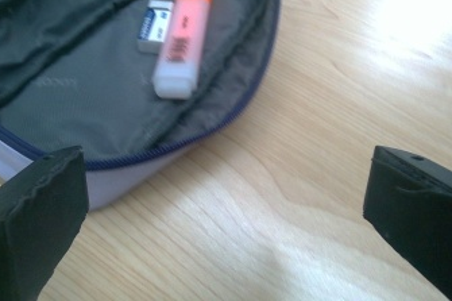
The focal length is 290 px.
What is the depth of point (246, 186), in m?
0.159
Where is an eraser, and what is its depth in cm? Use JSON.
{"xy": [158, 11], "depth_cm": 20.2}
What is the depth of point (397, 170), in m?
0.074
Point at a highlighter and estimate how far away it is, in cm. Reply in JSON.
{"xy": [174, 78], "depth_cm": 16.2}
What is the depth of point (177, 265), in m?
0.138
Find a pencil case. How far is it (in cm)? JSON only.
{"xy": [26, 39], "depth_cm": 18.7}
